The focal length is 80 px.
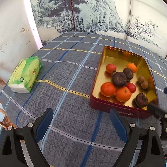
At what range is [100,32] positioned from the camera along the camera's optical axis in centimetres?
60.8

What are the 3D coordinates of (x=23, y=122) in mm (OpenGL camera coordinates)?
(-155, -98, -140)

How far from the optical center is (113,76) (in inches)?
7.03

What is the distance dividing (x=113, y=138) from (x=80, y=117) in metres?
0.09

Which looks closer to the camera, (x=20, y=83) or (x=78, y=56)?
(x=20, y=83)

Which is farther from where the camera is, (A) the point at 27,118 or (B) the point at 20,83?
(B) the point at 20,83

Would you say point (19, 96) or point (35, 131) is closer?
point (35, 131)

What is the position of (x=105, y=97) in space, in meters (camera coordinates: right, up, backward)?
(0.056, -0.036, -0.197)

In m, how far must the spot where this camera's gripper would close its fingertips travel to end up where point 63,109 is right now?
0.07

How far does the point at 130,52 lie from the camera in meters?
0.26

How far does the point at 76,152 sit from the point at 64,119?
3.23 inches

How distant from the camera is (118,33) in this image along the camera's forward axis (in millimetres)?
556

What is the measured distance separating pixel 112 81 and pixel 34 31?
1.08 m

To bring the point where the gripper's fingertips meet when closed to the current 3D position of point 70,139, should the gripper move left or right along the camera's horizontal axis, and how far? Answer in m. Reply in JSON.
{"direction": "left", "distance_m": 0.022}

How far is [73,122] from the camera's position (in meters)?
0.16

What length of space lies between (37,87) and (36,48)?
3.152ft

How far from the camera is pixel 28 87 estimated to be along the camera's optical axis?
7.97 inches

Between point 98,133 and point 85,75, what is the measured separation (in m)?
0.17

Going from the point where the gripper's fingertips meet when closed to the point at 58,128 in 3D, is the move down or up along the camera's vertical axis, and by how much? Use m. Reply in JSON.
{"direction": "down", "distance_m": 0.061}

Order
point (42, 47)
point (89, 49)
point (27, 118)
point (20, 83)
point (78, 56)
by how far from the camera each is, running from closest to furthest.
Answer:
point (27, 118) < point (20, 83) < point (78, 56) < point (89, 49) < point (42, 47)

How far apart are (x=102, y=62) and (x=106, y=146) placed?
26.9cm

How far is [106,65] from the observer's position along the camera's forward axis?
242 millimetres

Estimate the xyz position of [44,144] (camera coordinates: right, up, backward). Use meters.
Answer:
(-0.087, -0.137, -0.123)

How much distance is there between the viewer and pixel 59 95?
0.20 meters

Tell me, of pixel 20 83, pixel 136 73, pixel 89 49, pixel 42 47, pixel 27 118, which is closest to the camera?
pixel 27 118

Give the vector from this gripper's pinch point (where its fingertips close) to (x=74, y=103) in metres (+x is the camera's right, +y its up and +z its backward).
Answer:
(-0.019, -0.010, -0.061)

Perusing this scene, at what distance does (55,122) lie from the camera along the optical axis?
15.9 centimetres
